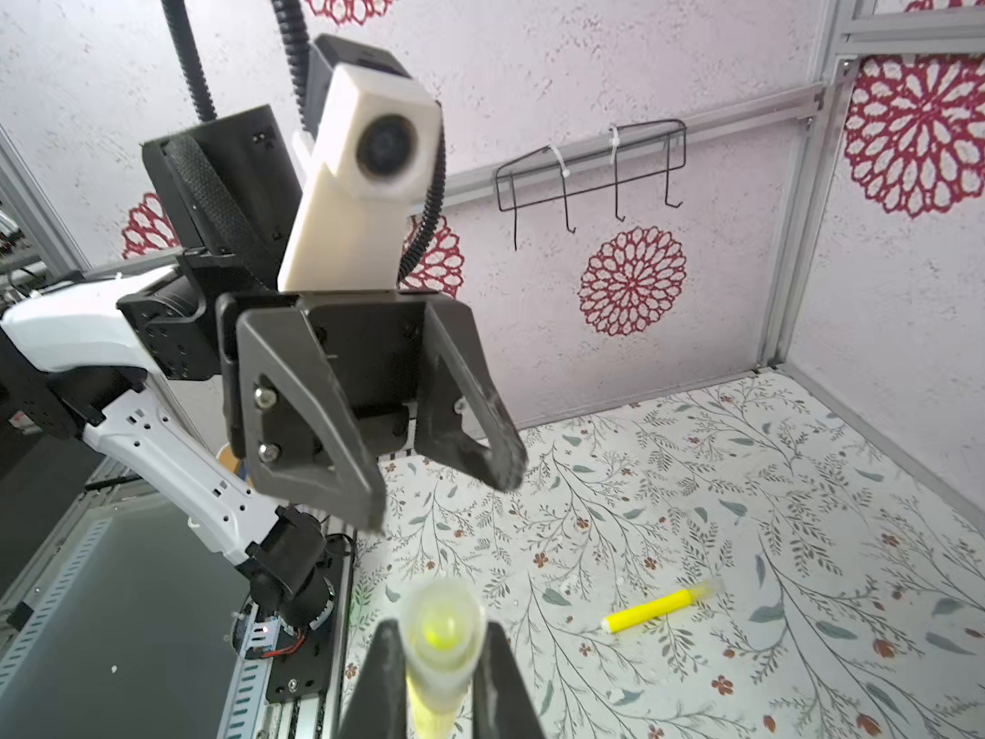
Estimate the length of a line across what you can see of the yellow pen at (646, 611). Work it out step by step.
Actual span ≈ 14.2 cm
Endpoints: (602, 628), (722, 584)
Span in the image = √((722 − 602)² + (628 − 584)²) = 128 px
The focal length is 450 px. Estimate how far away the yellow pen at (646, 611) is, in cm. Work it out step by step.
Distance = focal length × actual span / span in the image = 450 × 14.2 / 128 = 49.9 cm
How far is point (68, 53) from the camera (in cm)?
51.4
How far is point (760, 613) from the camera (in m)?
0.461
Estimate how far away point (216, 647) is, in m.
0.565
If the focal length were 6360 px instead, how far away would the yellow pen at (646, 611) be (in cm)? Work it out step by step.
Distance = focal length × actual span / span in the image = 6360 × 14.2 / 128 = 705.6 cm
